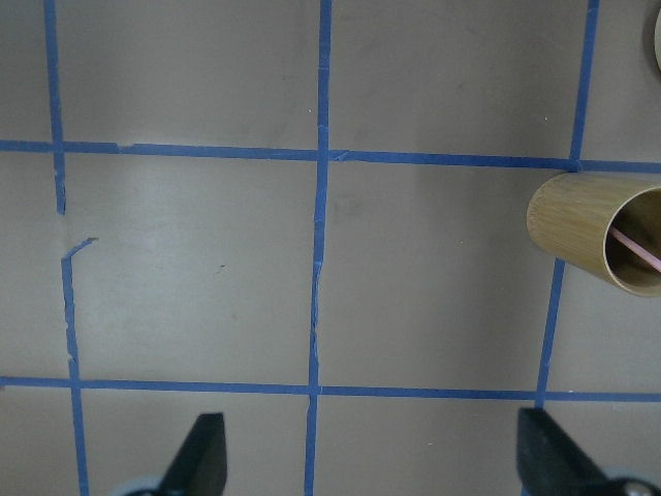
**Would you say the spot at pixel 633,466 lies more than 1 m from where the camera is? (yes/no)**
no

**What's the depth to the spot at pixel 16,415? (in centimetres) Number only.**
49.8

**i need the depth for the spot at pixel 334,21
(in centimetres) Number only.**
42.3

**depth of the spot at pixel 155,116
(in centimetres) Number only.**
43.9

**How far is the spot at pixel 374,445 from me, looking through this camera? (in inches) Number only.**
20.1

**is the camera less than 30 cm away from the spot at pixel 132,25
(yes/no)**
no

